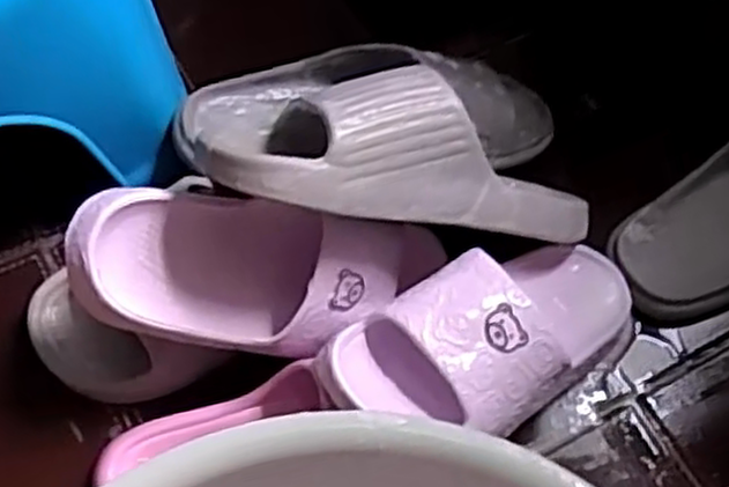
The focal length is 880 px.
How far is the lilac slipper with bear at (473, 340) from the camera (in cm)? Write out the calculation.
Edges: (340, 409), (591, 248)
Physical size ≈ 18.1 cm
Size in pixels = sqrt((591 - 340)^2 + (409 - 248)^2) = 298 px
Distance from the camera = focal length * physical size / size in pixels = 880 * 18.1 / 298 = 53.4 cm
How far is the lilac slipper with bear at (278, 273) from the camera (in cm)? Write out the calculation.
Edges: (73, 216), (430, 274)
Physical size ≈ 21.3 cm
Size in pixels = sqrt((430 - 73)^2 + (274 - 216)^2) = 362 px
Distance from the camera = focal length * physical size / size in pixels = 880 * 21.3 / 362 = 51.8 cm
